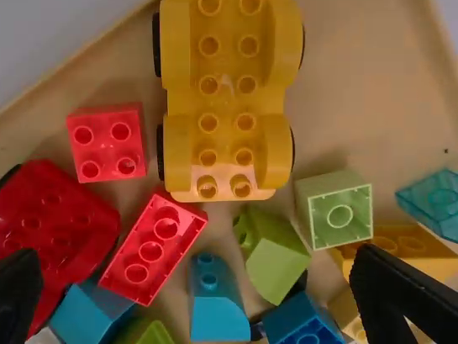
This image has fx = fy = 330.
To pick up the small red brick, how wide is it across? 1.3 in
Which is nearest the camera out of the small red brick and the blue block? the small red brick
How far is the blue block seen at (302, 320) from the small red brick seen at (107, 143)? 5.7 in
